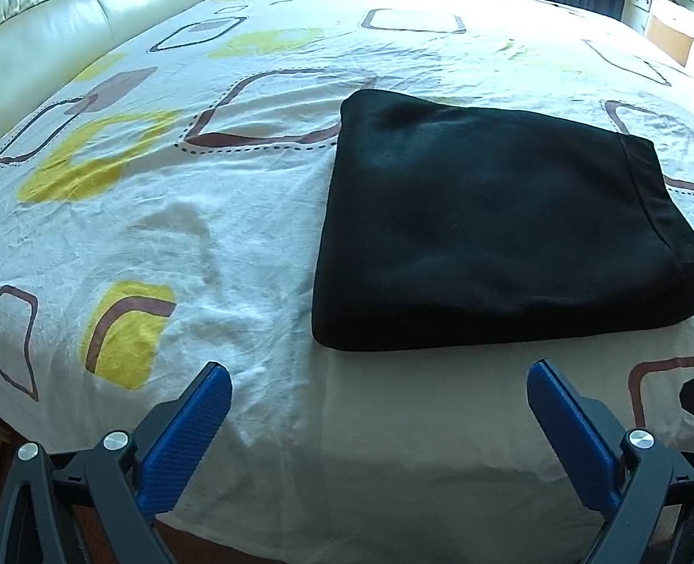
Prompt: At what distance from the camera does the sheet located at (x=239, y=246) appear?
Response: About 27.1 centimeters.

Prompt: The surface at (x=367, y=76): less than 19 centimeters from camera? Write 1 for yes and 0 for no.
Response: 0

Prompt: I'd like the distance from the camera to the surface at (x=425, y=110).
Response: About 28.3 centimeters.

Prompt: I'd like to know the distance between the sheet located at (x=239, y=246) and the surface at (x=425, y=110).
Response: About 19.1 centimeters.

Prompt: Estimate the distance from the camera to the surface at (x=122, y=139).
Response: About 41.1 centimeters.

Prompt: Roughly how much farther back than the surface at (x=120, y=396) is the surface at (x=278, y=199)?
Response: About 8.9 centimeters.

Prompt: Along the viewing direction, how far away is the surface at (x=229, y=204)?
Response: About 29.9 centimeters.

Prompt: how far the surface at (x=120, y=396) from the surface at (x=367, y=76)
Response: About 47.2 centimeters.

